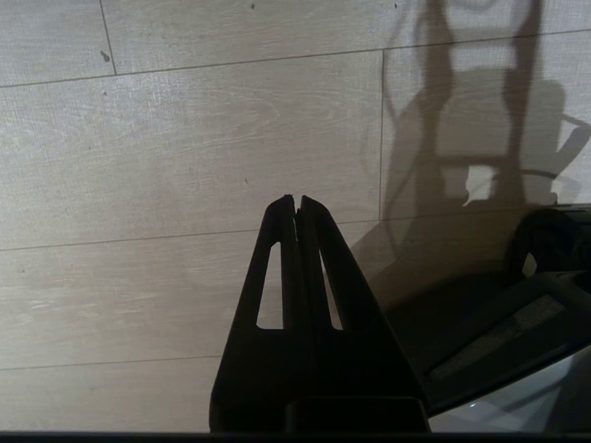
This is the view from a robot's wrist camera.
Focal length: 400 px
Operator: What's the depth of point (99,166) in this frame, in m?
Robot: About 0.451 metres from the camera.
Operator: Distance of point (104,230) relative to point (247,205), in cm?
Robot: It's about 18.4 centimetres.
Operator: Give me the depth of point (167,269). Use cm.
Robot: Somewhere near 51.0 centimetres.
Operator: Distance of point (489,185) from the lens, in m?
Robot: Point (489,185) sits about 0.495 metres away.
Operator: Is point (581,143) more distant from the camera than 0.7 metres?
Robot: No.
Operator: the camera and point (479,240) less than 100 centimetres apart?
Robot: Yes.
